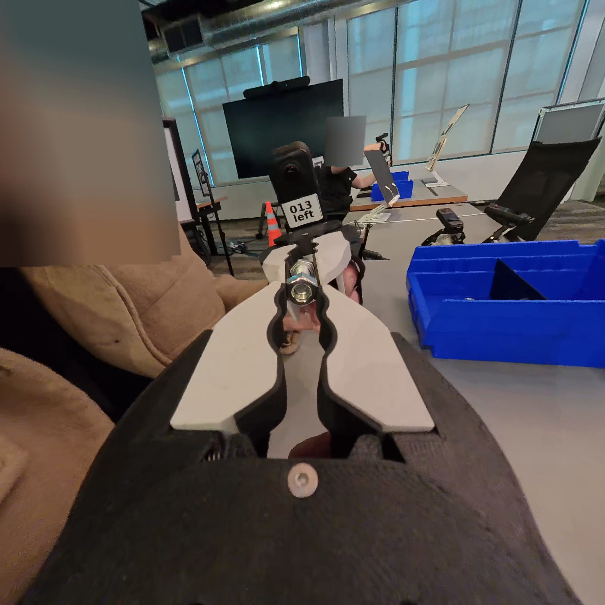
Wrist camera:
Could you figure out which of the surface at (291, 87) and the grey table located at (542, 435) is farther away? surface at (291, 87)
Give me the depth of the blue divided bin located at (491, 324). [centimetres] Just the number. 31
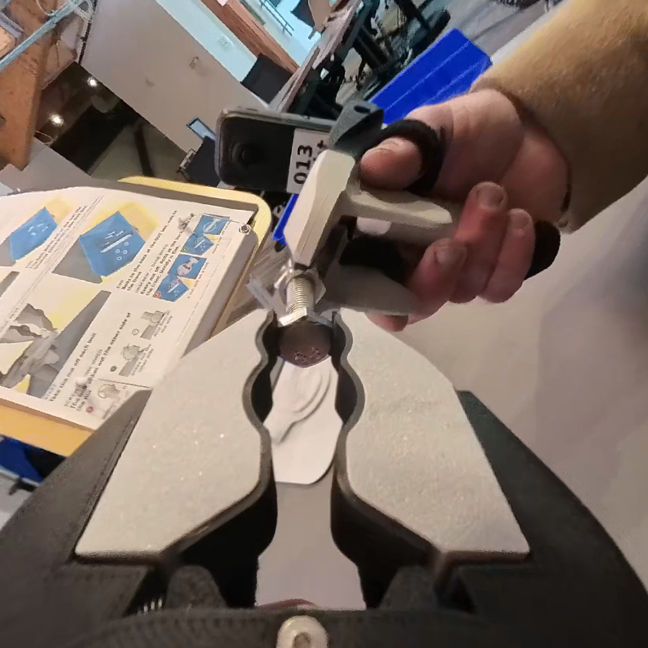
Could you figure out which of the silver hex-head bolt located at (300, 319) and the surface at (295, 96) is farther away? surface at (295, 96)
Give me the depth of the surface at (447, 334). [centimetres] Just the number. 40
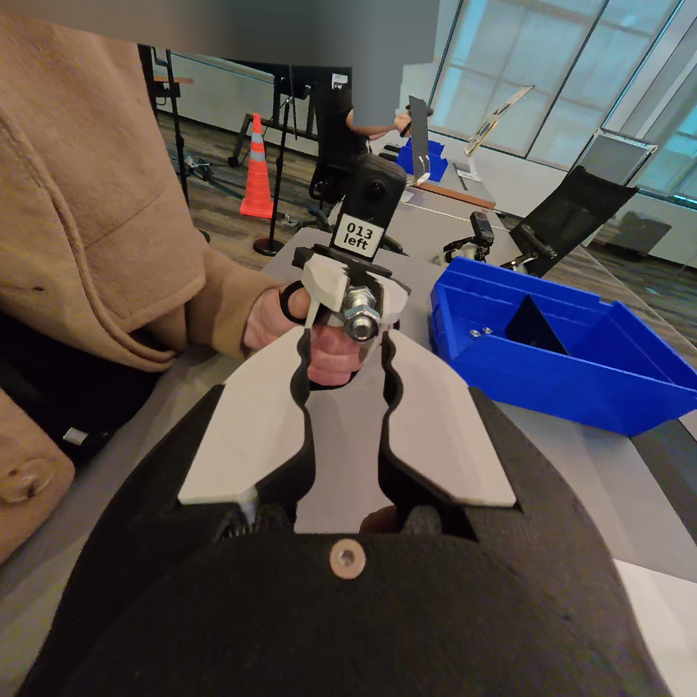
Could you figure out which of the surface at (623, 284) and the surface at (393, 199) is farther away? surface at (623, 284)
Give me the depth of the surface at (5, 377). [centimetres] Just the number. 17
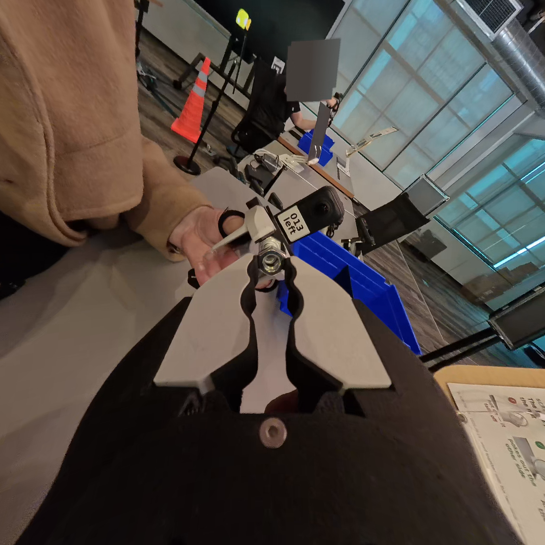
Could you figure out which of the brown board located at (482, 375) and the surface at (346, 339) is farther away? brown board located at (482, 375)
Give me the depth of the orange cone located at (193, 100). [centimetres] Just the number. 226
